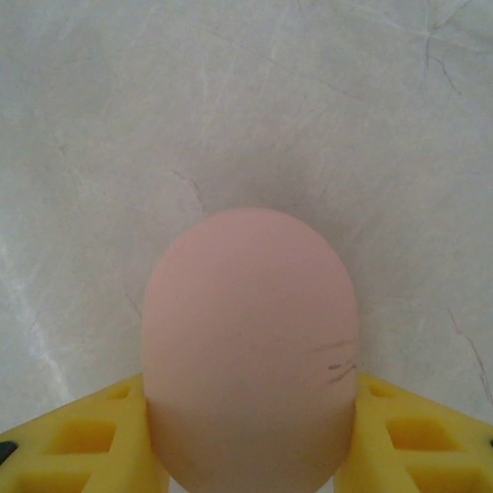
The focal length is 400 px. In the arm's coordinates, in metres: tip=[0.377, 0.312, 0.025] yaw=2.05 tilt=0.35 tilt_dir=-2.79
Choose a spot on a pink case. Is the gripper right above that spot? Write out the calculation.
Pink case: at (249, 340)
Spot straight below the gripper: (250, 400)
Offset right in the image ≈ -0.001 m
Offset up in the image ≈ 0.021 m
Image right, in the arm's axes = (cos(yaw), sin(yaw)) = (cos(2.05), sin(2.05)) = (-0.461, 0.887)
Image up, in the arm's axes = (-sin(yaw), cos(yaw)) = (-0.887, -0.461)
Move = offset right × image right + offset up × image up = -0.001 × (-0.461, 0.887) + 0.021 × (-0.887, -0.461) = (-0.018, -0.011) m
Goal = tip + move = (0.377, 0.312) + (-0.018, -0.011) = (0.359, 0.301) m
Length of the move = √((-0.018)² + (-0.011)²) = 0.021 m
Lined up (within 0.02 m)? 0.021 ≥ 0.02, so no
